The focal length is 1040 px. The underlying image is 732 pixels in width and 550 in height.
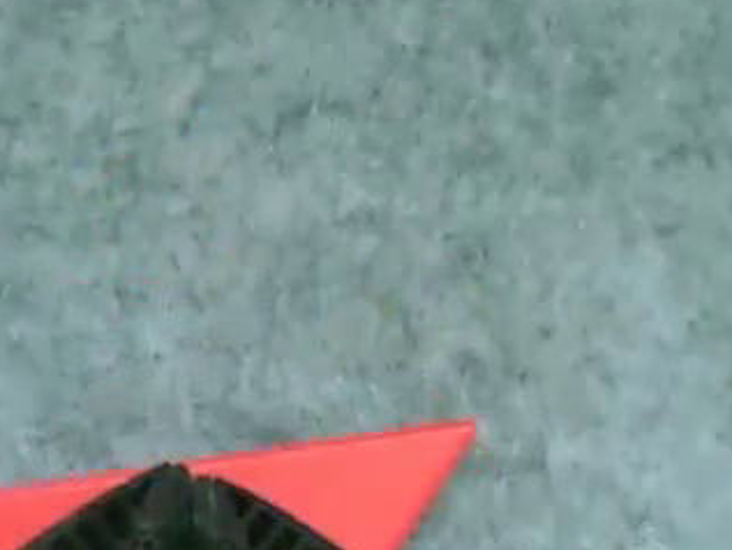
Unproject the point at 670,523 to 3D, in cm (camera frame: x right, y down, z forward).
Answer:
(3.8, 3.1, 13.5)

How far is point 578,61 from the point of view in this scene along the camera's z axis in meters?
0.150

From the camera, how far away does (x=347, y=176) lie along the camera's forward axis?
14.0cm

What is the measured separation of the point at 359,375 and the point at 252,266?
0.020m

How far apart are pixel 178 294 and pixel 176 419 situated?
16 millimetres

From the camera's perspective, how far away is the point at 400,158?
141mm

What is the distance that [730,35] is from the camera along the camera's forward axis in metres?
0.153

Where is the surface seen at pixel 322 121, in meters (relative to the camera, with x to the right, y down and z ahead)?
(-0.006, -0.021, 0.141)

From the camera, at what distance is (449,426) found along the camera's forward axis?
132 millimetres

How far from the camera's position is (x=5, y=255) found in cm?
13.2

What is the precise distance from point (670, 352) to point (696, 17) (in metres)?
0.049

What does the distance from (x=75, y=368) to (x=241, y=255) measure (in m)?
0.026

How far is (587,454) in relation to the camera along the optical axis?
13.6 centimetres

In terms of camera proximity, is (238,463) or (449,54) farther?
(449,54)

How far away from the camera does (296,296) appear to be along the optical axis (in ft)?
0.441

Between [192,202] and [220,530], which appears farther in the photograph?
[192,202]

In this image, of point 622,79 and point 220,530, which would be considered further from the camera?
point 622,79

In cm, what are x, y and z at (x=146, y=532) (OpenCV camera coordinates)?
(-2.3, 2.7, 10.8)

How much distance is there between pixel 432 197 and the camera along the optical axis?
141 millimetres

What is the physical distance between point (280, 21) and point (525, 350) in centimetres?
5.6
